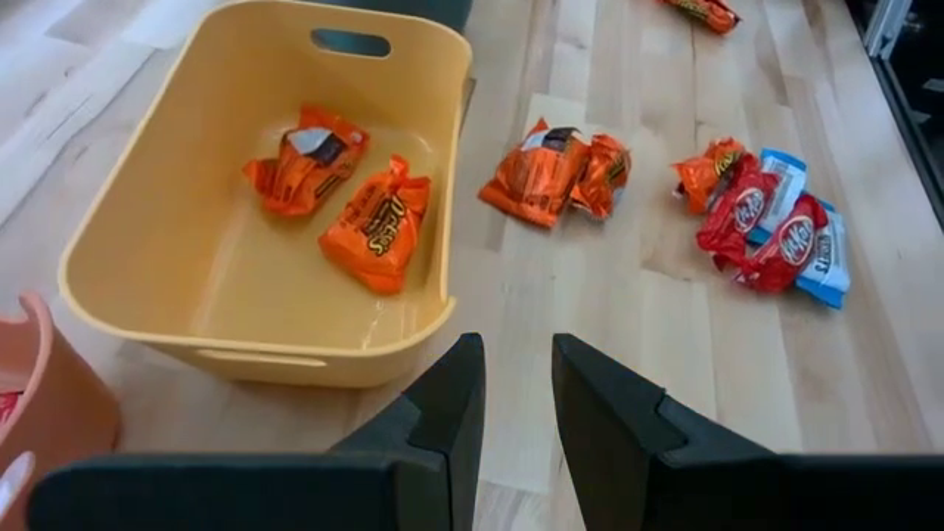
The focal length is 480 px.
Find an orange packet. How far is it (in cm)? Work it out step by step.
Pixel: (369, 242)
Edges: (351, 274), (428, 178)
Size in pixels = √((428 − 351)² + (274 − 178)²) = 123 px
Physical size ≈ 6.8 cm
Distance from the camera = focal length × physical size / size in pixels = 480 × 6.8 / 123 = 26.5 cm
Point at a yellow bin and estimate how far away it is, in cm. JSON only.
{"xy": [198, 275], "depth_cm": 24.7}
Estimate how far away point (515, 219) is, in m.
0.31
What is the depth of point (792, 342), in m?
0.28
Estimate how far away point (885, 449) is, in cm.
25.6
